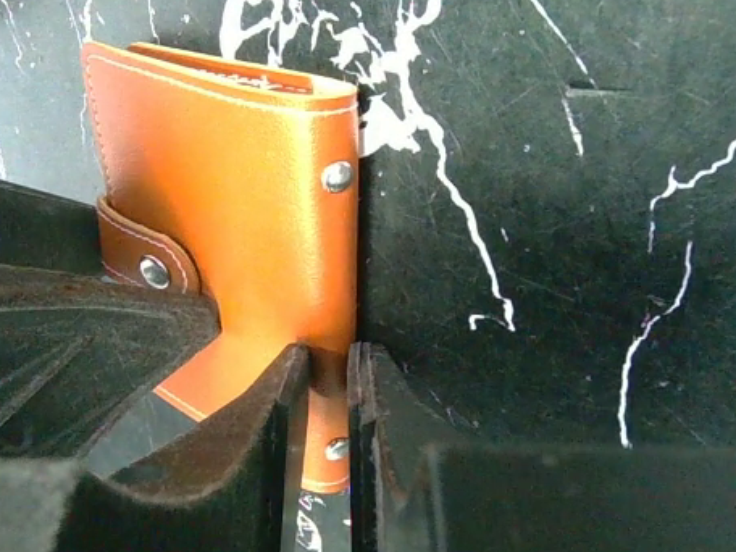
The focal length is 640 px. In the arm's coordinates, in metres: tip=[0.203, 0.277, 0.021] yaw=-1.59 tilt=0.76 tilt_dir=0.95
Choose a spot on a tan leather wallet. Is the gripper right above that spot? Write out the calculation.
Tan leather wallet: pixel (228, 155)
Spot straight below the gripper: (329, 353)
Gap right in the picture ≈ -0.020 m
Gap up in the picture ≈ 0.046 m
Picture right, in the arm's axes = (cos(yaw), sin(yaw)) = (cos(-1.59), sin(-1.59)) = (-0.019, -1.000)
Picture up, in the arm's axes = (-sin(yaw), cos(yaw)) = (1.000, -0.019)
Move = gap right × picture right + gap up × picture up = -0.020 × (-0.019, -1.000) + 0.046 × (1.000, -0.019) = (0.046, 0.019) m
Goal = tip + move = (0.203, 0.277) + (0.046, 0.019) = (0.249, 0.296) m
Distance to move = √(0.046² + 0.019²) = 0.050 m
Lined up (within 0.02 m)? 0.050 ≥ 0.02, so no
